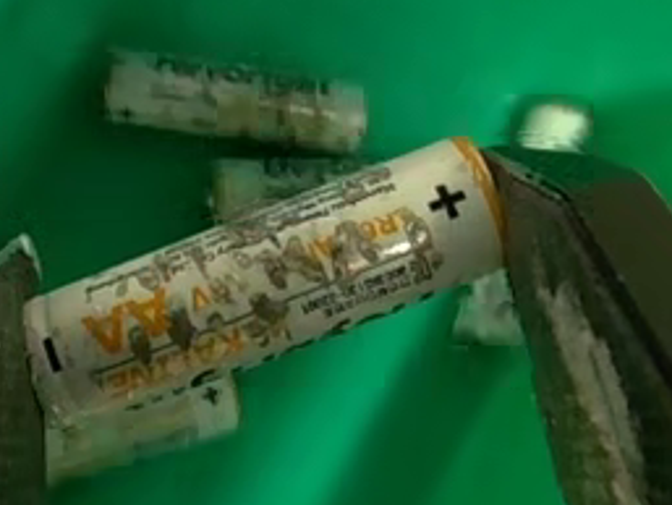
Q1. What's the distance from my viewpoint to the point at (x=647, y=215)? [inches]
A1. I'd estimate 3.1 in.

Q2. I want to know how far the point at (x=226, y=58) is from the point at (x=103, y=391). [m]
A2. That's roughly 0.103 m.

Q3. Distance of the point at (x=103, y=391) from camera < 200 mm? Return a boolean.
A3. True

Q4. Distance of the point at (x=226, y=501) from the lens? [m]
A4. Depth: 0.183 m.

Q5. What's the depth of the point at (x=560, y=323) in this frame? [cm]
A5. Somewhere near 8.6 cm.

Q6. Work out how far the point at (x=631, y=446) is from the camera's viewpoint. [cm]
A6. It's about 7.2 cm away.

